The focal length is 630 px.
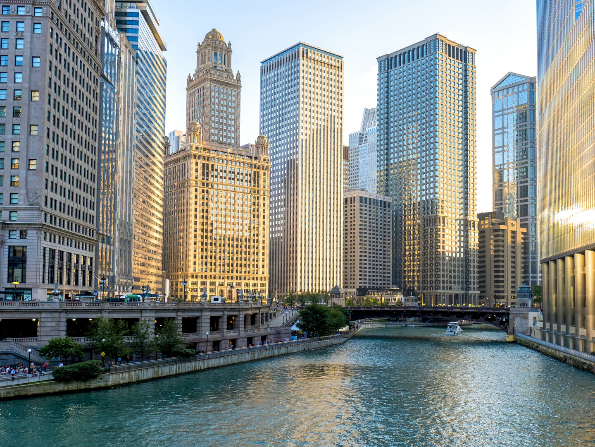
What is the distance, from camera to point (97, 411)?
6339 centimetres

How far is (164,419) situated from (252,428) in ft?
29.6

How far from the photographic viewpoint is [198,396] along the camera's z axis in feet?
238

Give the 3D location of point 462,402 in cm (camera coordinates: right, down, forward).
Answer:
(1921, 2074, 7312)

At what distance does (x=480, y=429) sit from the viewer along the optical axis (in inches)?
2324

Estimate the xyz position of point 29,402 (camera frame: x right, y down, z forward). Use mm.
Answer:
(-27495, 18417, 65699)

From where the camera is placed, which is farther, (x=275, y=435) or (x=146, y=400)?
(x=146, y=400)

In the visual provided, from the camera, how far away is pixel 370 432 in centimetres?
5744

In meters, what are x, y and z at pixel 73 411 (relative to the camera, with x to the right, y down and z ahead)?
(-22.00, 18.48, 62.77)

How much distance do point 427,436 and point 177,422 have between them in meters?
23.0

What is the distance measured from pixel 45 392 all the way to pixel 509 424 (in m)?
48.7

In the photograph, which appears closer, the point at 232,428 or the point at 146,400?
the point at 232,428

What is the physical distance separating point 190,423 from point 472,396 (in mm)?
36220

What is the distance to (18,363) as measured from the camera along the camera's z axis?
78.1m

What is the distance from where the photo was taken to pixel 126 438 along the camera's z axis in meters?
53.2

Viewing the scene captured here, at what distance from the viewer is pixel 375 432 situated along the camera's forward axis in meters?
57.5

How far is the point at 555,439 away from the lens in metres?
53.8

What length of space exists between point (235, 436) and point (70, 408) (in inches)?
777

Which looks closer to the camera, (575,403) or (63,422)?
(63,422)

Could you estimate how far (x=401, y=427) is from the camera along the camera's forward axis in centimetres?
5981

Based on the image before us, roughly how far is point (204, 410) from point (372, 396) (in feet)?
72.7
